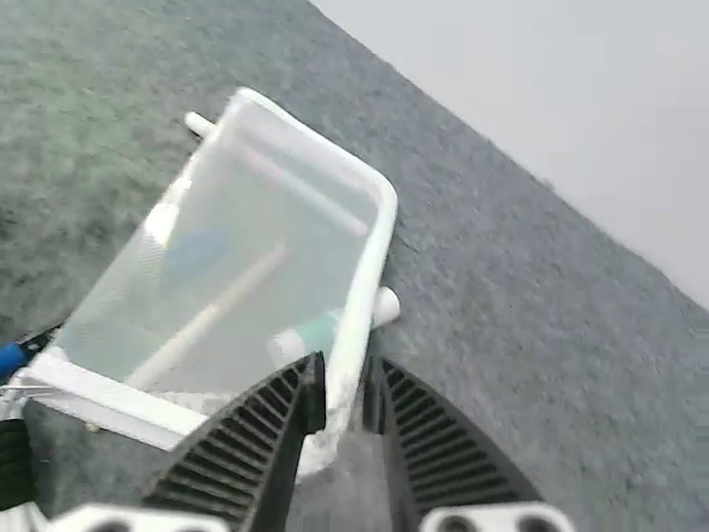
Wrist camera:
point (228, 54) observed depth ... 407 mm
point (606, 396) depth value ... 358 mm
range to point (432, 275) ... 355 mm
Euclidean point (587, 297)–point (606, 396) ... 82 mm
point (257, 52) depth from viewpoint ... 424 mm
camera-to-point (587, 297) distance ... 403 mm
